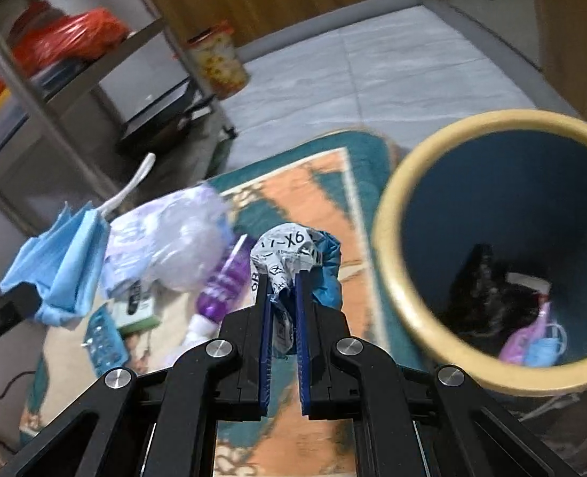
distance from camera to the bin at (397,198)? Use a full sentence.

The distance between the camera and the bin at (397,198) comes out to 259 mm.

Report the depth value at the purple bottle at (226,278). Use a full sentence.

Looking through the camera, the purple bottle at (226,278) is about 293 mm away.

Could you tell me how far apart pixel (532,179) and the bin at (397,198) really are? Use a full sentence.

The direct distance between pixel (532,179) and the bin at (397,198) works out to 173 mm.

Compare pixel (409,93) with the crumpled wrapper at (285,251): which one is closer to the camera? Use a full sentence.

Depth-wise, of pixel (409,93) and the crumpled wrapper at (285,251), the nearer is the crumpled wrapper at (285,251).

